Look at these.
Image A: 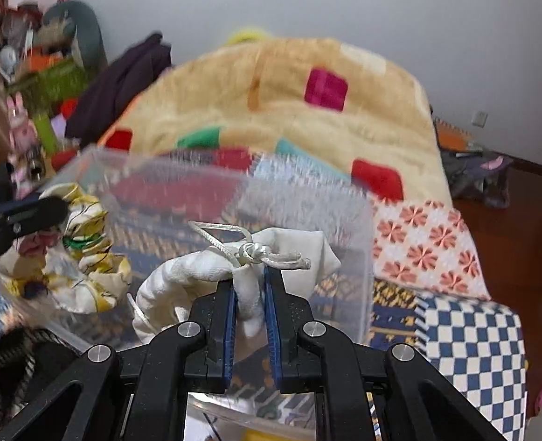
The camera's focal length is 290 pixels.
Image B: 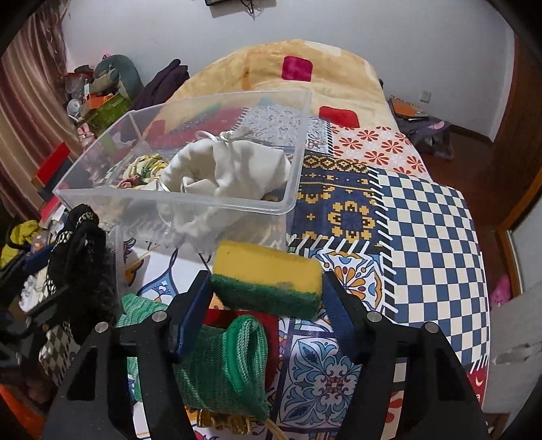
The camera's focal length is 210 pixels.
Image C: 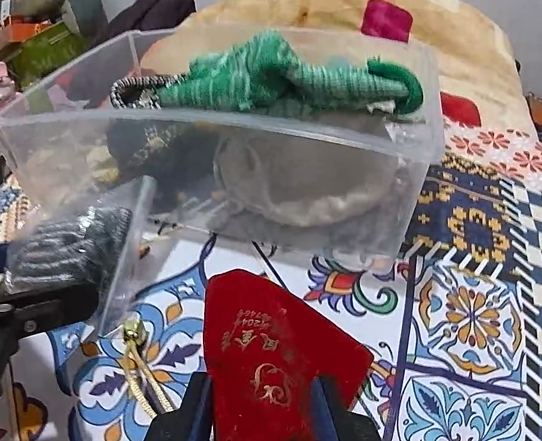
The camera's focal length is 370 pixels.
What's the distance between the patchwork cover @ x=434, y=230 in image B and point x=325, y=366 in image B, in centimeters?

15.3cm.

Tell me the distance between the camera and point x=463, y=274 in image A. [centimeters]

29.2cm.

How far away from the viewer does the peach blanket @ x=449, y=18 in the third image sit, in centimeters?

55.6cm.

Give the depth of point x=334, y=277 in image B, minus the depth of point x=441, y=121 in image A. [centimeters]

-110.0cm.

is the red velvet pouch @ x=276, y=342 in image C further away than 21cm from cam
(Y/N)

N.

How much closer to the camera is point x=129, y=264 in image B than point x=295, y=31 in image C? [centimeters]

8.6cm.

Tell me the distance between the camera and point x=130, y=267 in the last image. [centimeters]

17.0cm.

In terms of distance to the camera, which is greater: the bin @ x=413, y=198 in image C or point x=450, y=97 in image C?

Point x=450, y=97 in image C.

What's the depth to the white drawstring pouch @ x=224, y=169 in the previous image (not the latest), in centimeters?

12.3cm.

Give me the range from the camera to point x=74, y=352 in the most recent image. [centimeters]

14.8cm.

